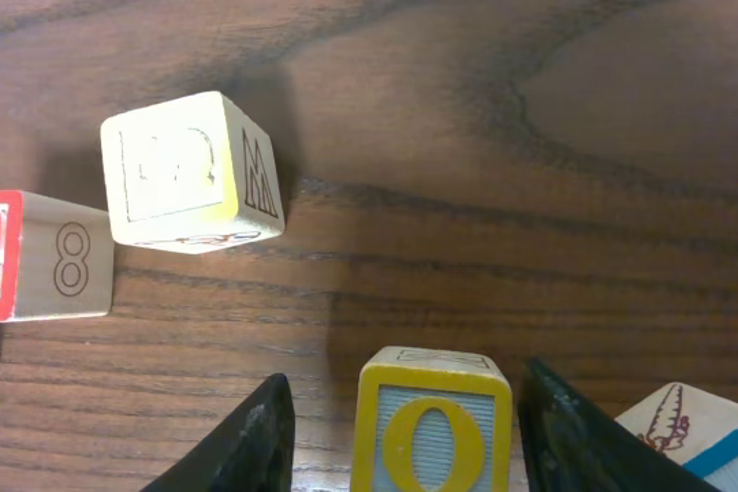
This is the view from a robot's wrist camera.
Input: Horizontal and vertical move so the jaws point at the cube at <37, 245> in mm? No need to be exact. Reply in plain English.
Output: To center the cube at <37, 245> on the tool axis, the gripper moves 83 mm left and 28 mm up.
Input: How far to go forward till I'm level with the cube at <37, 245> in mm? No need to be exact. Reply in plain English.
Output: For the fingertips to be even with the cube at <37, 245>, the arm must advance 21 mm.
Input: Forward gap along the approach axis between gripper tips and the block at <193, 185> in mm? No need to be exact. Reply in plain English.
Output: Looking down the gripper's axis, the fingertips are behind the block at <193, 185> by 20 mm.
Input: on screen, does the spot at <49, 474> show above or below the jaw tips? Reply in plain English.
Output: In the image, the spot at <49, 474> is below the jaw tips.
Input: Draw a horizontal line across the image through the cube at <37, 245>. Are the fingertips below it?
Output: Yes.
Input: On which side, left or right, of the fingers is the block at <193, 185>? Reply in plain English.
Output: The lateral correction needed for the block at <193, 185> is to the left.
